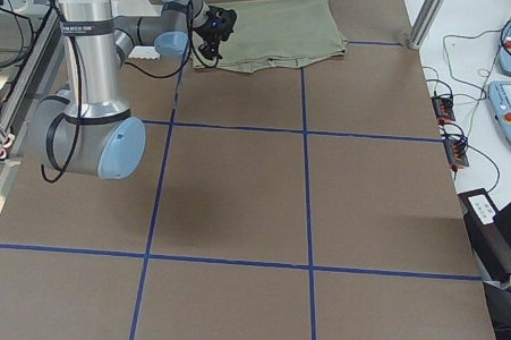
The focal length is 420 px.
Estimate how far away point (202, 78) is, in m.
1.355
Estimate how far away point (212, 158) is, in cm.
118.2
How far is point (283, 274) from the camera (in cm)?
99.8
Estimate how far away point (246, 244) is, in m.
1.036
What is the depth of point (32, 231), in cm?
105.7
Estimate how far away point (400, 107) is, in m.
1.293
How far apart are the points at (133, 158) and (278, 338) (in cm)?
51.1
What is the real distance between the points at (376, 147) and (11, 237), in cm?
100.8
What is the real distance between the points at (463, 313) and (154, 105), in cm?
97.2
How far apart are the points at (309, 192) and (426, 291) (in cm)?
35.5
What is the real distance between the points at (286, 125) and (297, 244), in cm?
37.1
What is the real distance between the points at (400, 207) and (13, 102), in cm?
199.1
